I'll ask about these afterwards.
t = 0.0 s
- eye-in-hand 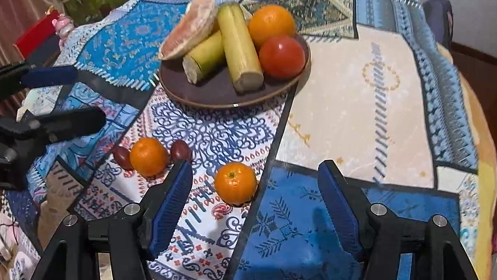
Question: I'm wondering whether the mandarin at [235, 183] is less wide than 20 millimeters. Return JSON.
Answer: {"value": false}

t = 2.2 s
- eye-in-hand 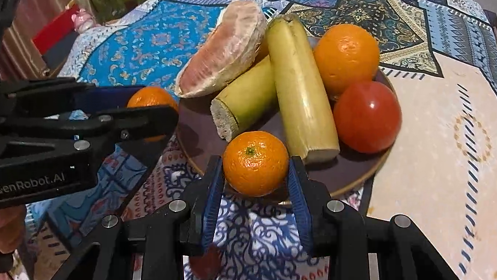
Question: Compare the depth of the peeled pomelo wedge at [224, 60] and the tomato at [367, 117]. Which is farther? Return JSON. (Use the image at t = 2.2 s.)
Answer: {"value": "peeled pomelo wedge"}

